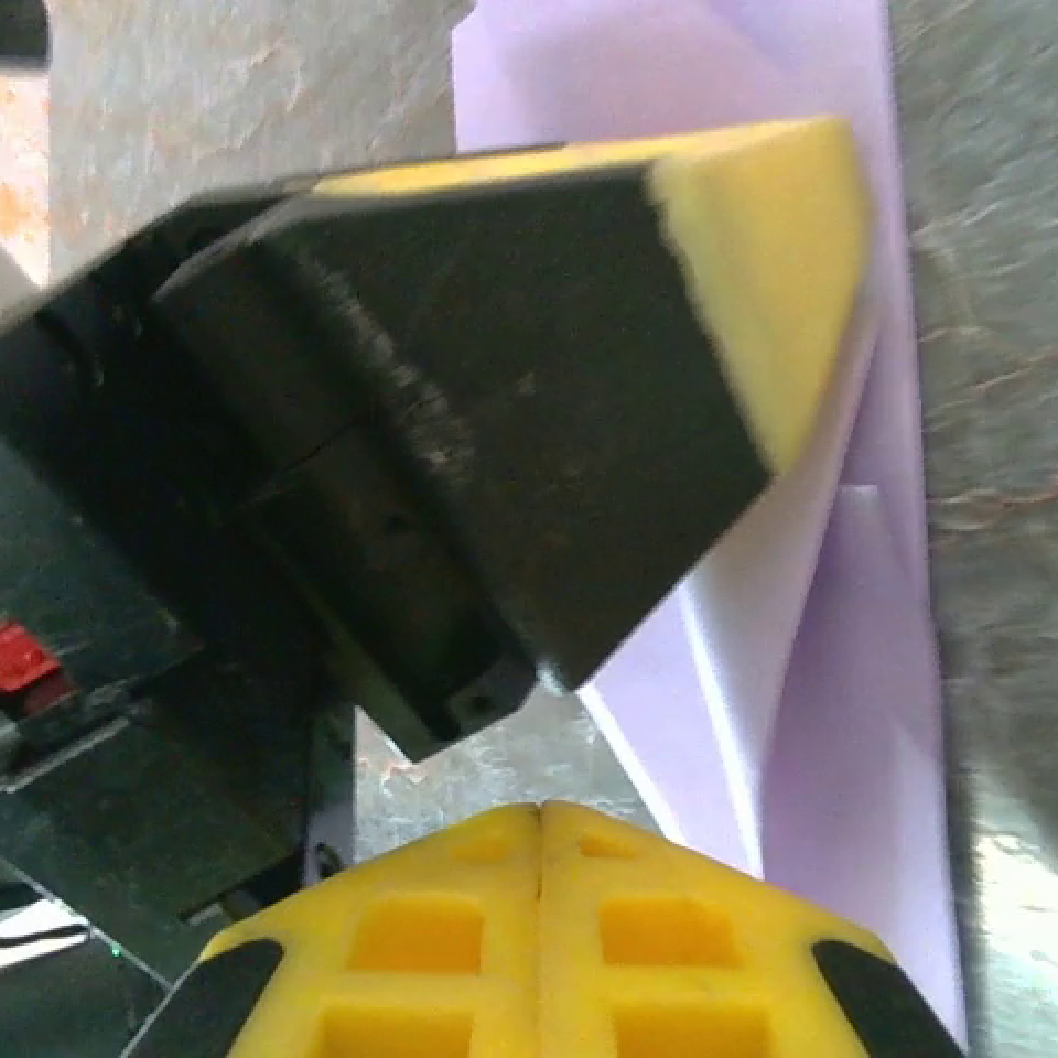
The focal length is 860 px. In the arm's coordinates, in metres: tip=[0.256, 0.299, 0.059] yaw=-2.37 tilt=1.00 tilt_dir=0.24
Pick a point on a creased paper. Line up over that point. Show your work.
Creased paper: pixel (849, 594)
Where the gripper would land: (548, 845)
Error right in the picture ≈ 0.009 m
Error up in the picture ≈ 0.025 m
Picture right, in the arm's axes = (cos(yaw), sin(yaw)) = (cos(-2.37), sin(-2.37)) = (-0.717, -0.697)
Picture up, in the arm's axes = (-sin(yaw), cos(yaw)) = (0.697, -0.717)
Move = error right × picture right + error up × picture up = 0.009 × (-0.717, -0.697) + 0.025 × (0.697, -0.717) = (0.011, -0.024) m
Target = tip + move = (0.256, 0.299) + (0.011, -0.024) = (0.267, 0.275) m
Distance to move = √(0.011² + (-0.024)²) = 0.026 m
Lined up to begin with (within 0.02 m)? 0.026 ≥ 0.02, so no
